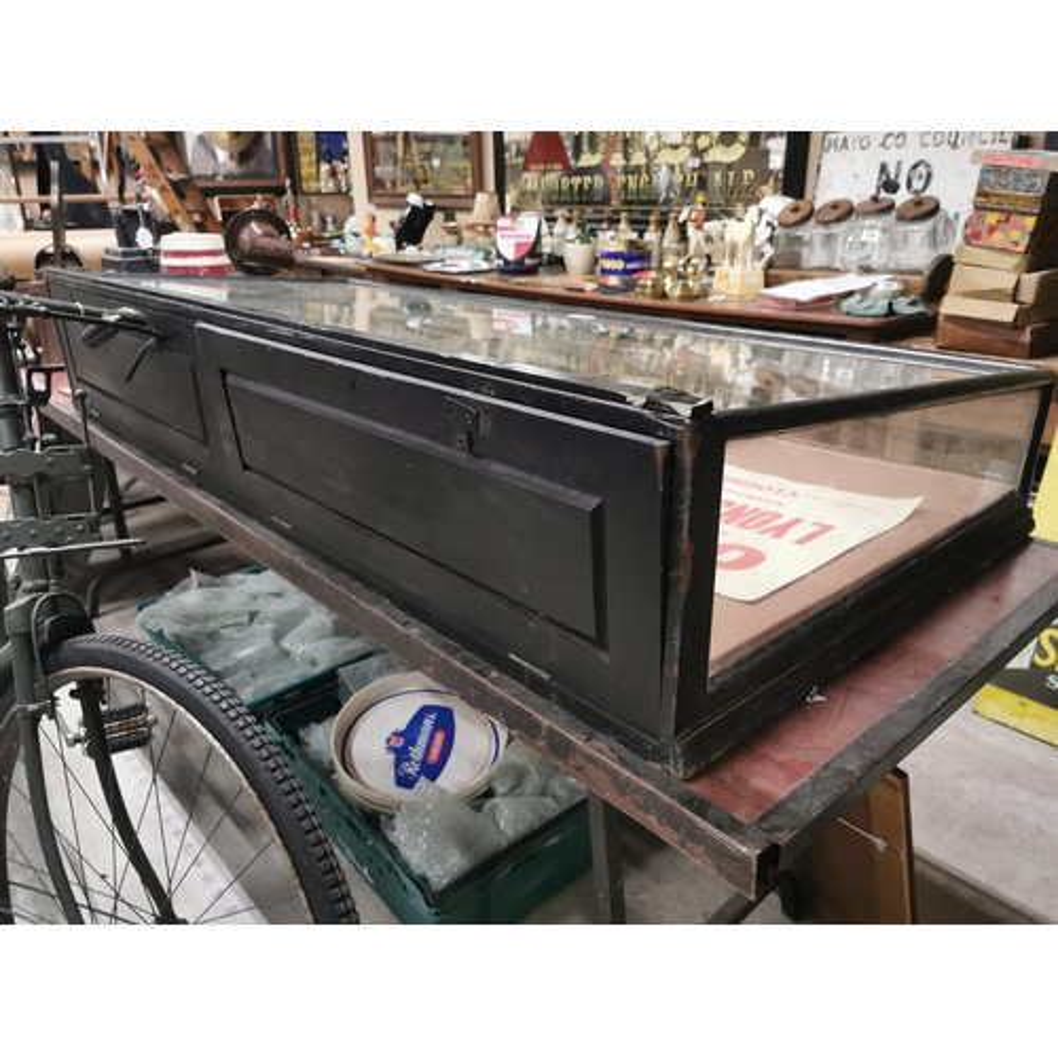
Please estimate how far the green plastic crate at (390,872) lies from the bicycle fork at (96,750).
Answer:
Approximately 0.46 meters
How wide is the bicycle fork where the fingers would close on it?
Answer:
Approximately 0.10 meters
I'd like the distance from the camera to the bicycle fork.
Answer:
Approximately 1.43 meters
